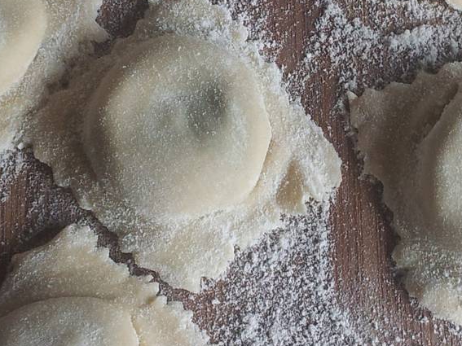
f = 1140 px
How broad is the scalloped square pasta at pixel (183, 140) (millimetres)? approx. 61 millimetres
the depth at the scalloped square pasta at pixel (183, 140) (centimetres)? approx. 26.2 centimetres
